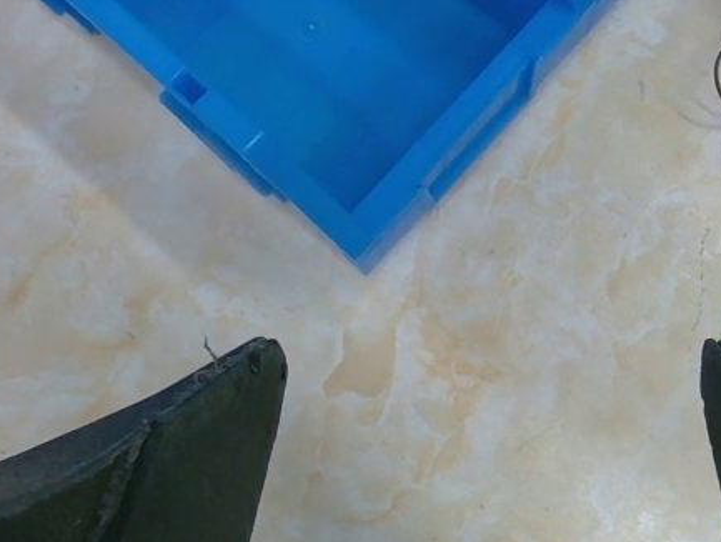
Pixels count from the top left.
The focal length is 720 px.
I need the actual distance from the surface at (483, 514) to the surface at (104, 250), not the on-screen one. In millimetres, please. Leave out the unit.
217

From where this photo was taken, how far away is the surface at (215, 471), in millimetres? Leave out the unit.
119

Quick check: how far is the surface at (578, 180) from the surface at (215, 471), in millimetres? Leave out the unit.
259

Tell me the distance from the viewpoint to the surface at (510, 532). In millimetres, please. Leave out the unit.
308

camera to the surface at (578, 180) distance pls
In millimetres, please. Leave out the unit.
332

